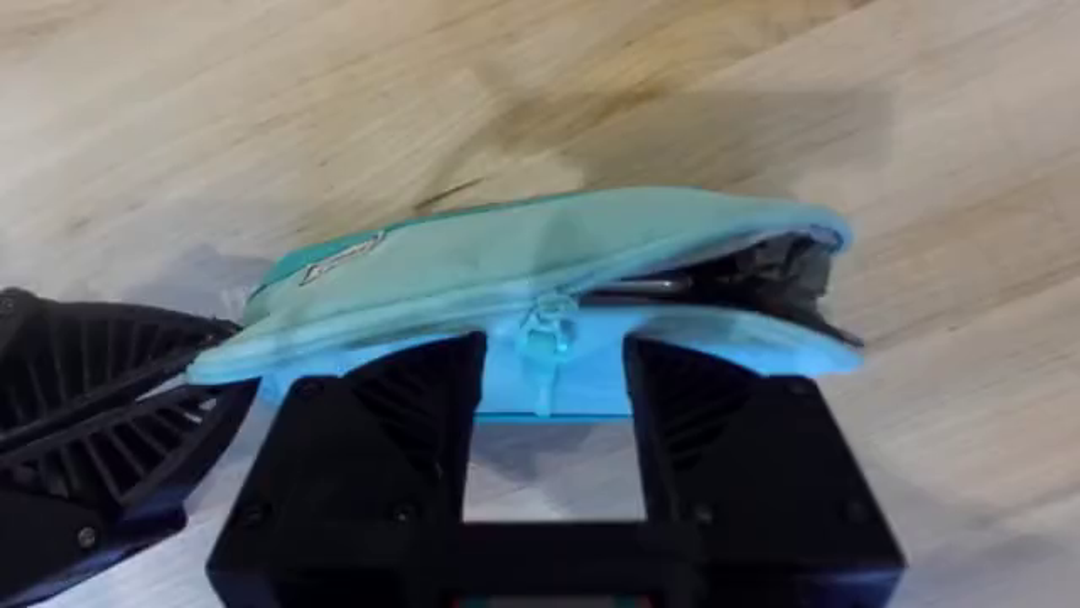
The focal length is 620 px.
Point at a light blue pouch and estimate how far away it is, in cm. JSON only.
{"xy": [500, 269], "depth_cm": 20.8}
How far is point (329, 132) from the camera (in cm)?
27.4
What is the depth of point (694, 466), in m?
0.122
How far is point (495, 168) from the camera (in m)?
0.272
